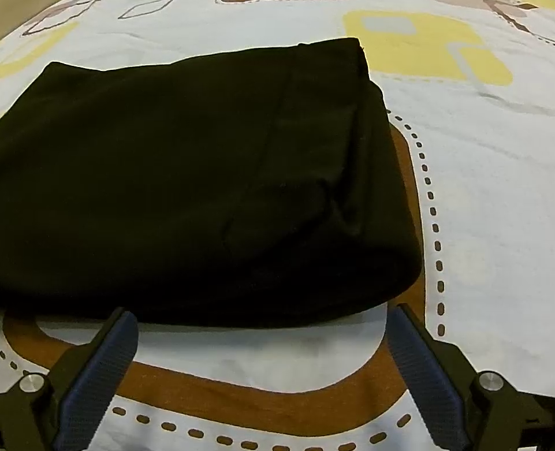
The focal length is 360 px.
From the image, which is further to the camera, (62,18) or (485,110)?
(62,18)

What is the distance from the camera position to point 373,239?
4.77 inches

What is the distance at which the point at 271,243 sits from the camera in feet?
0.403

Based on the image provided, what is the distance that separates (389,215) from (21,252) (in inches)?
6.94

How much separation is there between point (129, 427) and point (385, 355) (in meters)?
0.113

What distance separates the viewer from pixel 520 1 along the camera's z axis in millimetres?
471

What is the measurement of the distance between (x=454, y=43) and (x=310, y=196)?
346 millimetres

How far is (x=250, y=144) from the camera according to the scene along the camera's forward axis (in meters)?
0.170

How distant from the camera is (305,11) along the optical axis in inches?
16.70

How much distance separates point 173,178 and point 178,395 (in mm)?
99

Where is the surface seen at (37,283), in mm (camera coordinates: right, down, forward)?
(-114, 29, 141)

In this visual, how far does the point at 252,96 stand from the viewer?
0.189 metres

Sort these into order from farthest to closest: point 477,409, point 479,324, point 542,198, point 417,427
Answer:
point 542,198, point 479,324, point 417,427, point 477,409

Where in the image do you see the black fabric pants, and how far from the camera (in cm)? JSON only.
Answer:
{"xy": [171, 189], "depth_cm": 16.0}

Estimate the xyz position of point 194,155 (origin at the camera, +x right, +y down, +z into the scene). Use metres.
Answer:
(-0.041, -0.035, 0.171)

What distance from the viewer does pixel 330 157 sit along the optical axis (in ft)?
0.468

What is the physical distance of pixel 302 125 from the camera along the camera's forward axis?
16.8 centimetres

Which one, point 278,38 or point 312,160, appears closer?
point 312,160
